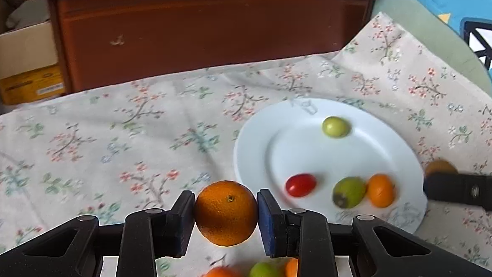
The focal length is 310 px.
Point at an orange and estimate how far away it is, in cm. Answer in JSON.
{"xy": [226, 208], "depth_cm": 13.8}
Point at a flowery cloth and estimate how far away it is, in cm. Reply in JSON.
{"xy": [110, 153], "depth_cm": 29.6}
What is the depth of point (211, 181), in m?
0.278
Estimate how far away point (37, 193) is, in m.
0.247
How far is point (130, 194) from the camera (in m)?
0.263
